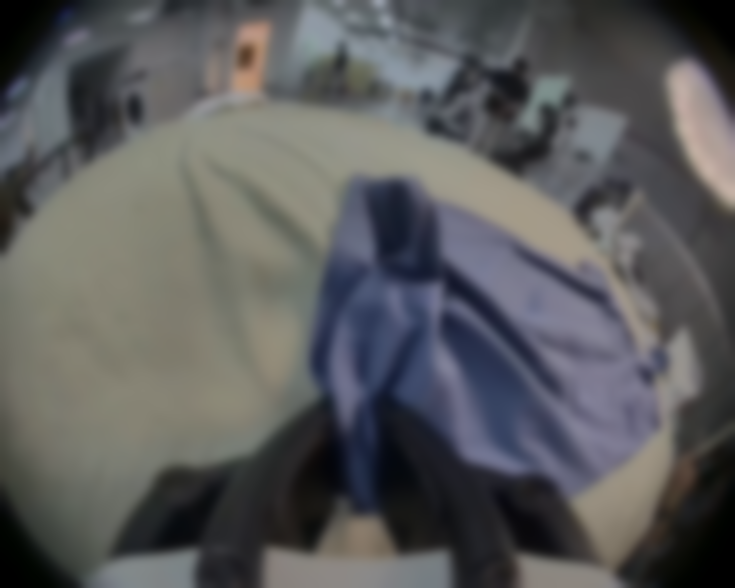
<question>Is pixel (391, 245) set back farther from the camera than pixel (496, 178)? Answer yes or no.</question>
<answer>no</answer>
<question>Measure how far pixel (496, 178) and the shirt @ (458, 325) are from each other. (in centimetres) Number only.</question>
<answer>60.5</answer>
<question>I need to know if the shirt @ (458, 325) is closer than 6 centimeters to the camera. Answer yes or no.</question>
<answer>no</answer>
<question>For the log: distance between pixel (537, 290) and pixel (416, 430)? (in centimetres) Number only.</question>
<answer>21.7</answer>
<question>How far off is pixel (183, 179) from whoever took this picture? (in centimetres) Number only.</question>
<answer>19.3</answer>
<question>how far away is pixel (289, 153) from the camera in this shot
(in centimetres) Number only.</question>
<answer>27.5</answer>
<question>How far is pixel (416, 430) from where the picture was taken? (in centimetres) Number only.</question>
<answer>7.0</answer>
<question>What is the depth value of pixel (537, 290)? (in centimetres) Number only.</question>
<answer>20.3</answer>
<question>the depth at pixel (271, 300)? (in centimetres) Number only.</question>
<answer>13.2</answer>
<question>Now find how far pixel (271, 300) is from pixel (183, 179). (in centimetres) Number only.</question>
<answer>22.0</answer>
